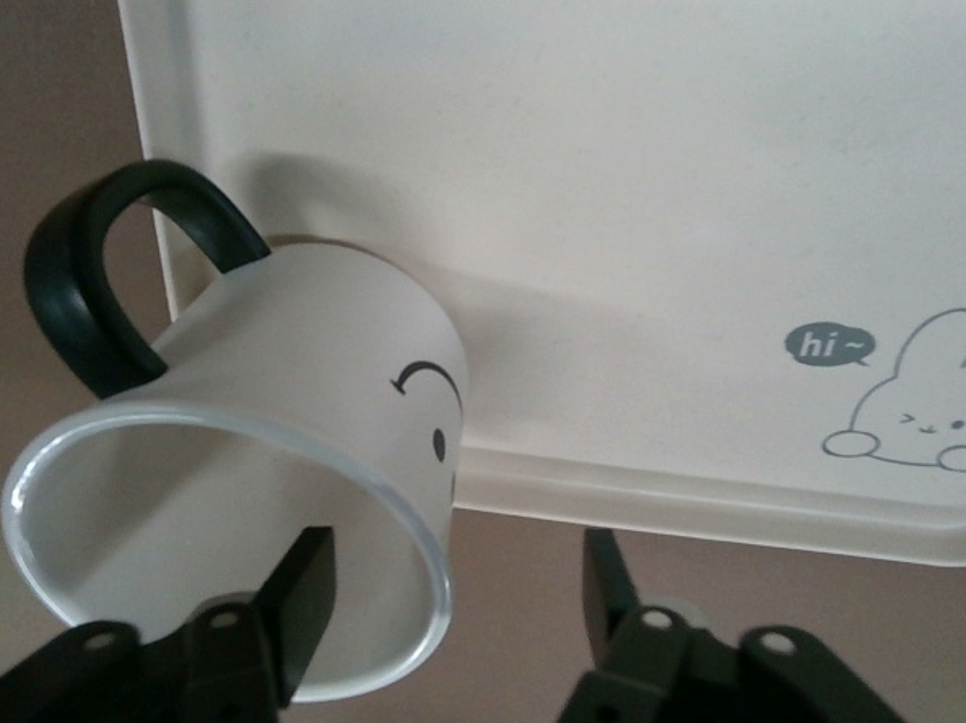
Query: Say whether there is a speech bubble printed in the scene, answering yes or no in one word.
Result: Yes
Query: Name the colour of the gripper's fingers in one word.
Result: Black
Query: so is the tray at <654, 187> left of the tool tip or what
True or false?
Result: false
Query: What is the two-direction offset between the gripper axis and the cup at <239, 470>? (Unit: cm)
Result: left 7 centimetres / up 2 centimetres
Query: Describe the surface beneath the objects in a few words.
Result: A plain brownish surface
